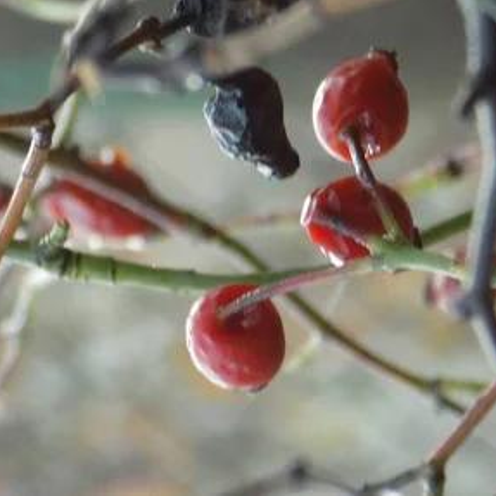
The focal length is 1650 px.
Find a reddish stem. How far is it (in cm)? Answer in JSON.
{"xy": [289, 286], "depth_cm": 21.8}
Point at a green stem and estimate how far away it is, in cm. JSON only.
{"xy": [56, 263], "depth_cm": 23.0}
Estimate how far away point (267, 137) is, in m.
0.204
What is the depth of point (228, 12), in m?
0.191
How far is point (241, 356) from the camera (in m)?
0.234
